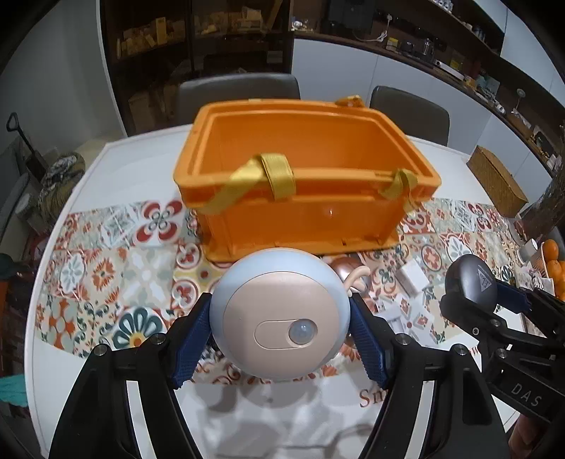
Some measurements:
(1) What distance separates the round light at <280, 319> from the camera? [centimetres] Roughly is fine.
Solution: 9
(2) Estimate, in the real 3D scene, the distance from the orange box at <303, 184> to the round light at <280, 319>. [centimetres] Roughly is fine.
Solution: 13
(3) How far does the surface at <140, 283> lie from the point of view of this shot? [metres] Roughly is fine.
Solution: 0.26
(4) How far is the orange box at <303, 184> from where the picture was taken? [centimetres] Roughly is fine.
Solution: 18
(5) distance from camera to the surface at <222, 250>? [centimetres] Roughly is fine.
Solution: 28
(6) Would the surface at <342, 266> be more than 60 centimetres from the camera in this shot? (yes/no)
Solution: No
